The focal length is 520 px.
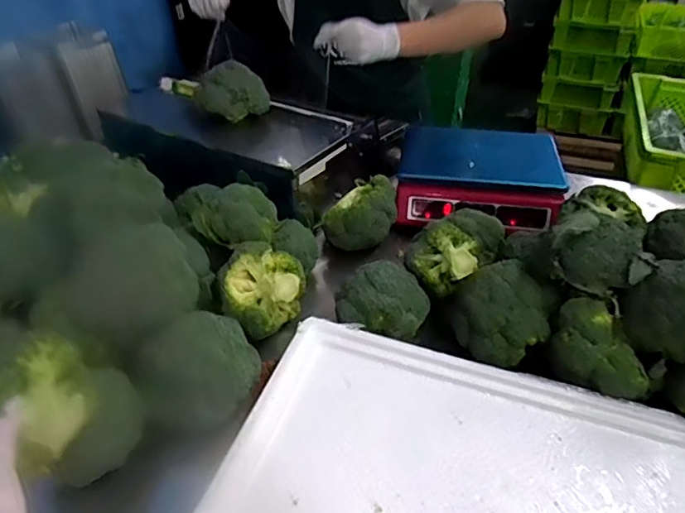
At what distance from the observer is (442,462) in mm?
550

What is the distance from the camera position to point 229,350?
2.067ft

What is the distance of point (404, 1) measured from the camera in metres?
1.07

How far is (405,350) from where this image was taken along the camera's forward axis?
65.9 centimetres

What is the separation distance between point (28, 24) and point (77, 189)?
88.5cm

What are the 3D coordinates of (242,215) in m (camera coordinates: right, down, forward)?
(-0.141, -0.058, 0.735)

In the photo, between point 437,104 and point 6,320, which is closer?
point 6,320

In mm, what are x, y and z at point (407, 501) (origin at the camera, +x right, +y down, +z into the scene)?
(64, 244, 519)

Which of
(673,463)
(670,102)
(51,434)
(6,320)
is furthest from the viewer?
(670,102)

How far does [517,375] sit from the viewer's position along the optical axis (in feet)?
2.07

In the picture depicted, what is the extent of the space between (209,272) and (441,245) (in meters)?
0.33

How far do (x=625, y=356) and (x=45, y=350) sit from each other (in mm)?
601

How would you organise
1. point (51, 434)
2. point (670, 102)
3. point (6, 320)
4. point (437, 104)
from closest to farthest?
point (51, 434), point (6, 320), point (670, 102), point (437, 104)

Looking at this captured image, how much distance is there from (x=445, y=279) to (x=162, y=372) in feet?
1.28

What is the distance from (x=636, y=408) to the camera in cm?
58.5

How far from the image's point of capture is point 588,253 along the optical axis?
2.011 feet

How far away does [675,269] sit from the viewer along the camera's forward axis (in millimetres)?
582

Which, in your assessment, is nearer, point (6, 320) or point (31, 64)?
point (6, 320)

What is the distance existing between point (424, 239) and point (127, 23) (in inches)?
43.76

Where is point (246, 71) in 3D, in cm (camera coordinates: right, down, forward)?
(-17.3, -33.3, 94.0)

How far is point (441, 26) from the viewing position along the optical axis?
105.1cm

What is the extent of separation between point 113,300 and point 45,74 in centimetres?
72.2

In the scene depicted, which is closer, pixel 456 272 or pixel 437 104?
pixel 456 272
